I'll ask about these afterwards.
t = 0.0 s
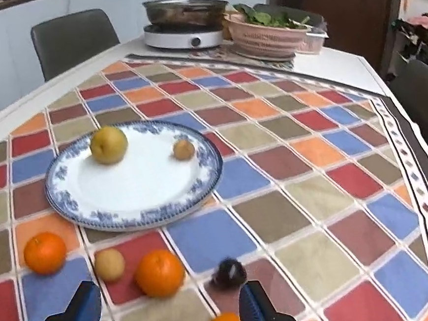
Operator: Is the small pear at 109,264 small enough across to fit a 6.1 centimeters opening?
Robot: Yes
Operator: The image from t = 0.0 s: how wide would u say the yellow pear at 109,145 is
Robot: Around 4.9 centimeters
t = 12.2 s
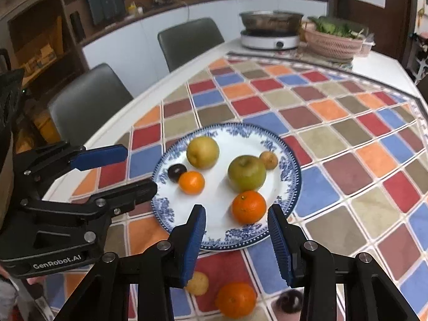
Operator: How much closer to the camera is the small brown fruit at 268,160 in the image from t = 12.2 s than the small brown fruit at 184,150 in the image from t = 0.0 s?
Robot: 11.2 centimeters
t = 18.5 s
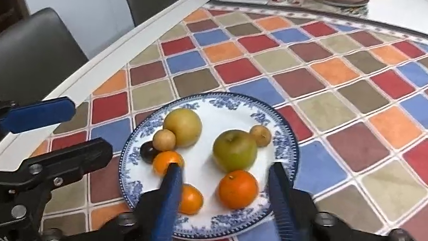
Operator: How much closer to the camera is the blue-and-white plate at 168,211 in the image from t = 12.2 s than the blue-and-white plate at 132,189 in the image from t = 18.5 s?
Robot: 3.7 centimeters
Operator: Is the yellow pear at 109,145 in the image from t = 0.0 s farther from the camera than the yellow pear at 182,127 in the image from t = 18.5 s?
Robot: Yes
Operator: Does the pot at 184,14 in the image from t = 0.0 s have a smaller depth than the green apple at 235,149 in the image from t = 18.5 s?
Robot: No
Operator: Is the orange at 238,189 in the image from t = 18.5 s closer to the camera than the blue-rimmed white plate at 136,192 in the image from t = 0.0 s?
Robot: Yes
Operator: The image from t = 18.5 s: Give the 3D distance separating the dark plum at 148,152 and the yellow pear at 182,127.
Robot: Around 5.1 centimeters
